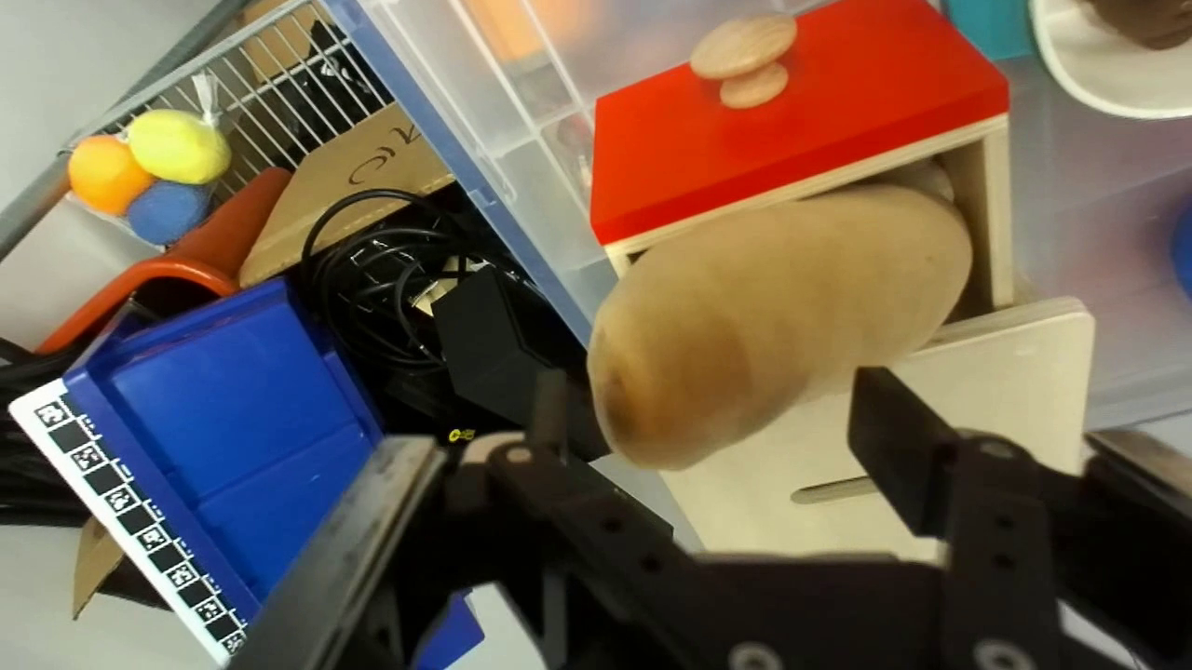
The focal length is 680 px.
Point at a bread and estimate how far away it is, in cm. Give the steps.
Position in the image: (805, 289)
Opposite edges: (726, 215), (818, 395)
Apparent span = sqrt((818 - 726)**2 + (395 - 215)**2) = 202 px
Real span ~ 5.4 cm
Distance = focal length * real span / apparent span = 680 * 5.4 / 202 = 18.2 cm
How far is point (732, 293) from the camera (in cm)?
17.1
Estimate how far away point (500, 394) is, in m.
0.47
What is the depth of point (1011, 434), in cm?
24.2
